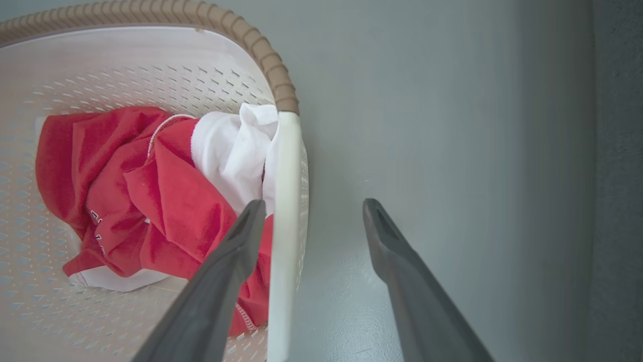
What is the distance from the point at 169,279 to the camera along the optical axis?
0.791 ft

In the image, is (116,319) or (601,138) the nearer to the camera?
(601,138)

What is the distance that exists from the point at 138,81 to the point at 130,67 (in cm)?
1.6

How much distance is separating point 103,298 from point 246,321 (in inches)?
6.18

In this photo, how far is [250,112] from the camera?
176 mm

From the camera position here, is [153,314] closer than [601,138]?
No

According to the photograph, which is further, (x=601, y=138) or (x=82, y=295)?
(x=82, y=295)

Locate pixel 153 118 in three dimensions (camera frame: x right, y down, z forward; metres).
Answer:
(-0.152, -0.073, 0.217)

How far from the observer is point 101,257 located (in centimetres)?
22.8

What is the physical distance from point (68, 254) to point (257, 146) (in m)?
0.24

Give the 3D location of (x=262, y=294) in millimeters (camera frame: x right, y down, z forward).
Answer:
(-39, 63, 161)

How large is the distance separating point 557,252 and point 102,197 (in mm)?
390

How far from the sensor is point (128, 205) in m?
0.21

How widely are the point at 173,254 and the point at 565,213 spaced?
328 mm

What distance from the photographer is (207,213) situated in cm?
17.4

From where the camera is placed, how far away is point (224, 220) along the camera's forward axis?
173mm

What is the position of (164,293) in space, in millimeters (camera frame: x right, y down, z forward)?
(-153, 90, 233)

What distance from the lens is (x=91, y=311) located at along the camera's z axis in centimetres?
20.7

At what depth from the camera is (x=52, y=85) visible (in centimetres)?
18.7

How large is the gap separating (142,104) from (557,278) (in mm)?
389

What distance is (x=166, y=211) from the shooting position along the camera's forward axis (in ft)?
0.57
